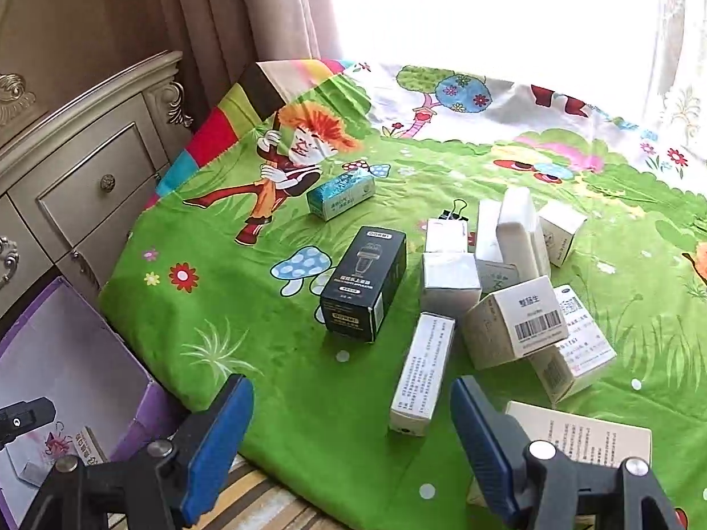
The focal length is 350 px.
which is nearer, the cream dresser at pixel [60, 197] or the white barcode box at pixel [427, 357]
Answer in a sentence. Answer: The white barcode box is closer.
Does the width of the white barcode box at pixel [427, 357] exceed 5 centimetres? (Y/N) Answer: N
